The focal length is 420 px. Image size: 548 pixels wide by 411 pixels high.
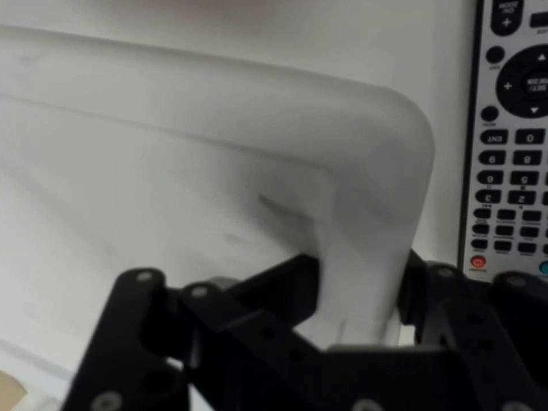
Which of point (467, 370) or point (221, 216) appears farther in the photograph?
point (221, 216)

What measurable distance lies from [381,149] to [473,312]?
0.154 ft

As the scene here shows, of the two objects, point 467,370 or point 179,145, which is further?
point 179,145

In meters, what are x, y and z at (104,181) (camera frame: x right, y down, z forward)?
(-0.067, -0.009, 0.165)

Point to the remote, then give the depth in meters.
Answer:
[526, 197], 0.204 meters

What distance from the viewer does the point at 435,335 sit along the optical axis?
95 millimetres

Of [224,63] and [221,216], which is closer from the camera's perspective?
[224,63]

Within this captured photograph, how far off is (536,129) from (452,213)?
62 millimetres

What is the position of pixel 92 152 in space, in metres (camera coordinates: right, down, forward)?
(-0.069, -0.020, 0.158)

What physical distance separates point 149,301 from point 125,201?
69 millimetres

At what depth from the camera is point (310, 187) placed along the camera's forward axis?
13.0 centimetres

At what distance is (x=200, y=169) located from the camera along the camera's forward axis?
14.3 centimetres

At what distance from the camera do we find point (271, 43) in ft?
0.76

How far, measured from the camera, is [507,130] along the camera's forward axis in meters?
0.19

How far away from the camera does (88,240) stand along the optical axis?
0.19 meters

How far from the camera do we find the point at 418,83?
0.21 metres

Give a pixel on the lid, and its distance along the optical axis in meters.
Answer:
[121, 171], 0.158 meters

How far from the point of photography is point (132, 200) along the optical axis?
165mm

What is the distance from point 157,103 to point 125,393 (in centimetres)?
8.8
